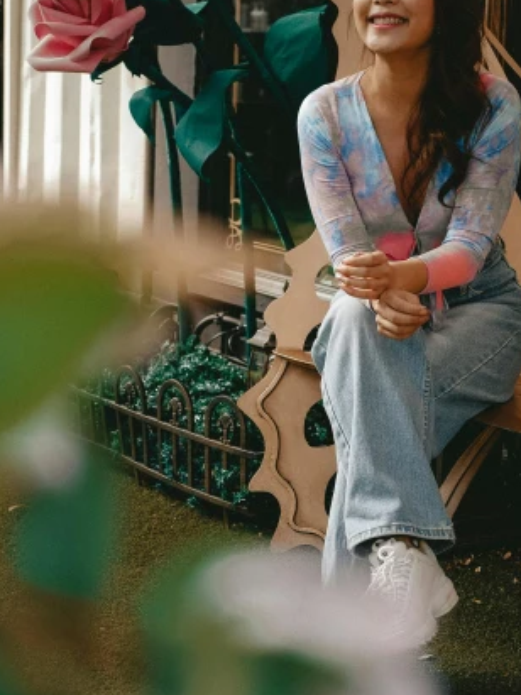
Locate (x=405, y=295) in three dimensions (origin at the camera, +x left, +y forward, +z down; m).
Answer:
(-0.23, 2.35, -0.09)

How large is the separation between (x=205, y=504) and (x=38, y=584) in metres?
3.03

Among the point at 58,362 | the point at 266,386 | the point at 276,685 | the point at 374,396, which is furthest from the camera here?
the point at 266,386

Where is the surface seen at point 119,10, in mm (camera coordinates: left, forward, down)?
(305, 3095, -728)

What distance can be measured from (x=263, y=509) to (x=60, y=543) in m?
2.87

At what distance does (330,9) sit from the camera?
9.74 ft

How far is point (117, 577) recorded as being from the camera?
1.04ft

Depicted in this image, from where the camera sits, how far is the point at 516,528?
306 cm

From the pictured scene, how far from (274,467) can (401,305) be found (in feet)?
1.92

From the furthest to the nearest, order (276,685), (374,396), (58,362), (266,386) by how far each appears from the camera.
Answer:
(266,386)
(374,396)
(276,685)
(58,362)

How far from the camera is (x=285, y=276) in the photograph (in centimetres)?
387

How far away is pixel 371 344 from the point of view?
2.37m

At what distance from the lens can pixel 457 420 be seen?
2.44 metres

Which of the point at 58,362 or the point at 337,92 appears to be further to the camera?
the point at 337,92

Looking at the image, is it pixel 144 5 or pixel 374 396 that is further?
pixel 144 5

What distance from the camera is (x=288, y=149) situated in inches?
150

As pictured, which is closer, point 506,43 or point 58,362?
point 58,362

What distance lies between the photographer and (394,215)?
2537 millimetres

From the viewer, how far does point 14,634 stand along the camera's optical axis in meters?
0.30

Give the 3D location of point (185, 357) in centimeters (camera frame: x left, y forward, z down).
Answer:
(19, 358, 2)

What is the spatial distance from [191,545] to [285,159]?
11.2 feet

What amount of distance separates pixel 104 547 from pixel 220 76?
115 inches

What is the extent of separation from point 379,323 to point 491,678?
0.64 metres
